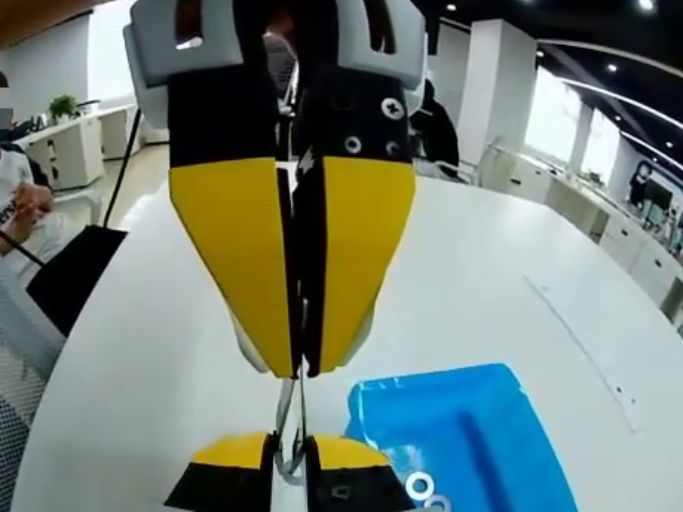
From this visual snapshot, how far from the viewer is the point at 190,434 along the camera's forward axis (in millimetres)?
159

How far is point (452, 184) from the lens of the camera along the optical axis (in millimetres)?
817

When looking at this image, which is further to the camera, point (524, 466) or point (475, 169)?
point (475, 169)

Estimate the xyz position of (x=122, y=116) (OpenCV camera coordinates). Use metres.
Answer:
(-2.592, -1.853, 2.926)

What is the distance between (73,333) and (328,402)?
0.762 feet

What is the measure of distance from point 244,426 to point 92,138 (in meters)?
3.606

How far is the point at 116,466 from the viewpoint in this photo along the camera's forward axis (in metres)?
0.121

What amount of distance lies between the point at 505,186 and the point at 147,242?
3389mm

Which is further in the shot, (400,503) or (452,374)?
(452,374)

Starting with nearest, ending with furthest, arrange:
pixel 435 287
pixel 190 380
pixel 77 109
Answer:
pixel 190 380 < pixel 435 287 < pixel 77 109

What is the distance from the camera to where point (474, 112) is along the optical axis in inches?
144.38

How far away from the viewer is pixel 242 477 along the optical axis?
66mm

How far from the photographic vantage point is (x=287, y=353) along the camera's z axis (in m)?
0.066

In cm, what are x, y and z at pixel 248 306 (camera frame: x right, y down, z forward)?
(-1.9, 1.0, 6.2)

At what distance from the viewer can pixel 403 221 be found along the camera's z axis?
0.224 ft

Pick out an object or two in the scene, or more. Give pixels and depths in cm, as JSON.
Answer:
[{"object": "container", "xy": [493, 451], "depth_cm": 17.5}]

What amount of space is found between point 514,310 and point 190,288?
373 millimetres

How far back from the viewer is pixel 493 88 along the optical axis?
10.885 ft
